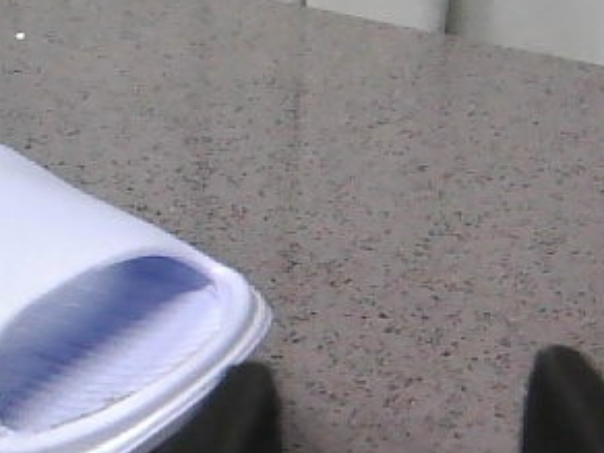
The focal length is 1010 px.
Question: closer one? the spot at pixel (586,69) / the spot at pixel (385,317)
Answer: The spot at pixel (385,317).

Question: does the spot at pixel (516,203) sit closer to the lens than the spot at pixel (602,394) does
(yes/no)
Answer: No.

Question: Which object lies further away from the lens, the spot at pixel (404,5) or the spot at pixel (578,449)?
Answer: The spot at pixel (404,5).

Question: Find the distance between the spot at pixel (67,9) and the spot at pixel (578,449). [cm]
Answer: Roughly 59.3 cm.

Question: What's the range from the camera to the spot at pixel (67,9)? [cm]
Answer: Roughly 63.7 cm.

